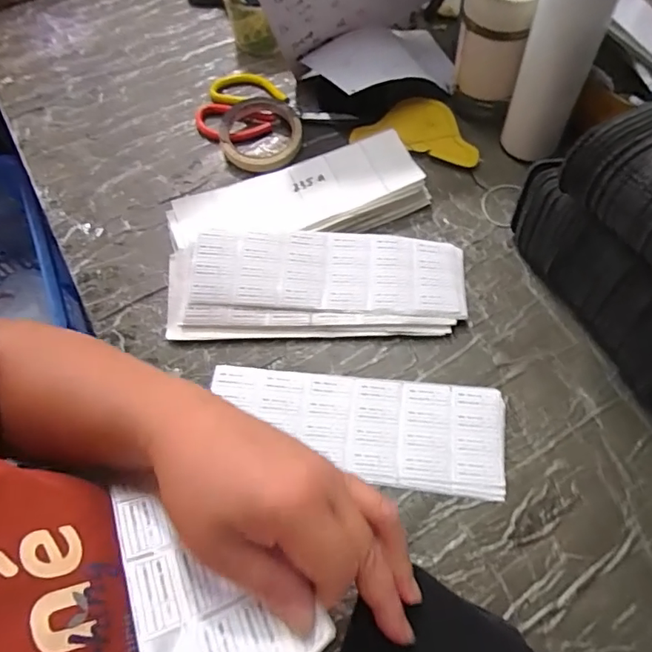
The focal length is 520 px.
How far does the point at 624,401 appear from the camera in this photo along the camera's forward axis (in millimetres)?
438

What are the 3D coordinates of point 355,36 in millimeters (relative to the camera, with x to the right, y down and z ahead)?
(36, -353, 608)

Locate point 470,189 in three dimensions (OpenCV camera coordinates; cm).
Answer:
(16.0, -15.1, 55.3)

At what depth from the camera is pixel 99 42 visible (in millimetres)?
696

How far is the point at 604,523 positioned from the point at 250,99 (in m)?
0.57

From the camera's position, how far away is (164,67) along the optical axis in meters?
0.67

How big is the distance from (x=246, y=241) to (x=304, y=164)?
11.7cm

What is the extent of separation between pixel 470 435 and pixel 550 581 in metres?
0.12

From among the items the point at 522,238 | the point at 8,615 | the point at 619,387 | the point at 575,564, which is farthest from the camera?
the point at 522,238

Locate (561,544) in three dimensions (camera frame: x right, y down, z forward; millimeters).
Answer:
(181, 166, 393)

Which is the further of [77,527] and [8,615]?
[77,527]

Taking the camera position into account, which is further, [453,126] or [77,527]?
[453,126]

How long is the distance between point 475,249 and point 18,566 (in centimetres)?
44.3

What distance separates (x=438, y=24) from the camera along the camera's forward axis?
2.288 feet

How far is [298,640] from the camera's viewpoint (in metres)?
0.25

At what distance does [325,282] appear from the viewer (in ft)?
1.62

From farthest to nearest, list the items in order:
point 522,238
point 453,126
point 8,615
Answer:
point 453,126, point 522,238, point 8,615

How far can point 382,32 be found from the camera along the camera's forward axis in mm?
621

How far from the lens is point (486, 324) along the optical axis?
0.48 m

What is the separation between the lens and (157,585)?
0.28 meters

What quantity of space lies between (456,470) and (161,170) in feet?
1.49

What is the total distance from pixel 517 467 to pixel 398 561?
19.1cm
